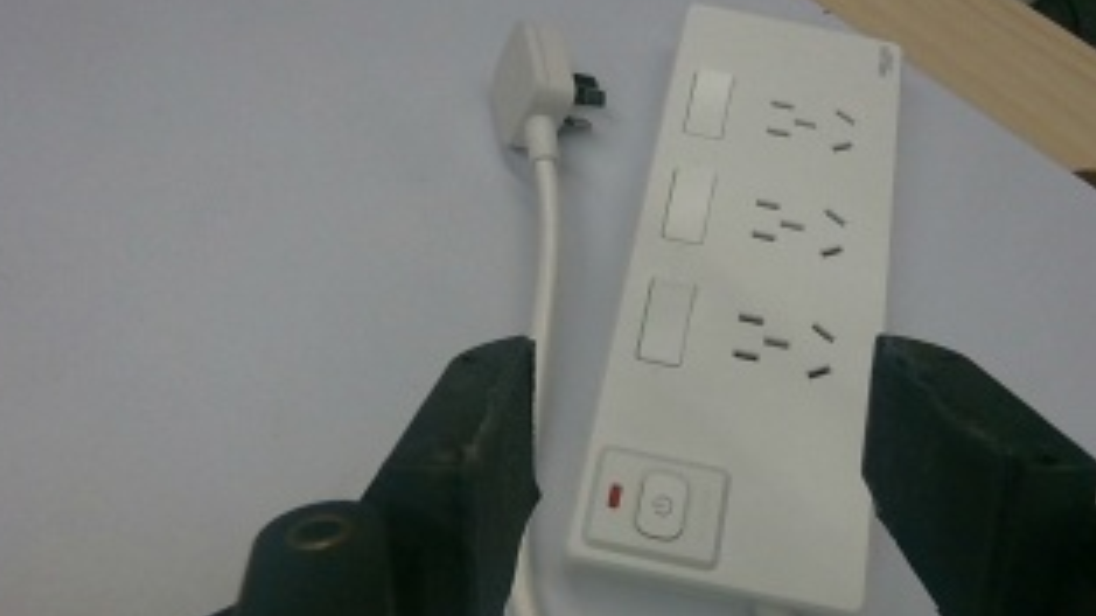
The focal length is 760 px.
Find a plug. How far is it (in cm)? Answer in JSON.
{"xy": [537, 92], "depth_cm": 26.1}
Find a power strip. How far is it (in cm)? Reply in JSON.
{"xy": [723, 498], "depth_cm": 21.8}
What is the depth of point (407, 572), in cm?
7.3
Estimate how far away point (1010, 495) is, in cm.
7.1
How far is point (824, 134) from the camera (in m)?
0.27
